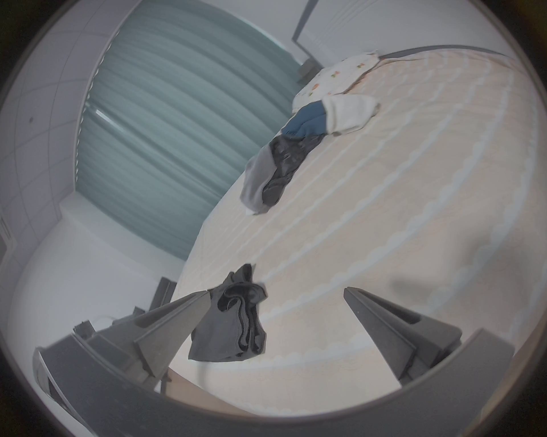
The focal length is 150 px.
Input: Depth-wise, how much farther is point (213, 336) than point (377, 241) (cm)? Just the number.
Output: 12.3
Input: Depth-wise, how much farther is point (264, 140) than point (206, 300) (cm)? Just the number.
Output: 134.2
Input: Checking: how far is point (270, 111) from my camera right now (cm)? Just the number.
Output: 126.5
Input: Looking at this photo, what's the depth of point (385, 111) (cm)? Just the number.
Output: 23.7
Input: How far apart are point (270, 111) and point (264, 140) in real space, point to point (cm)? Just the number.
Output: 30.7
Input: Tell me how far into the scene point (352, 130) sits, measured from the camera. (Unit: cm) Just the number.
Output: 30.3
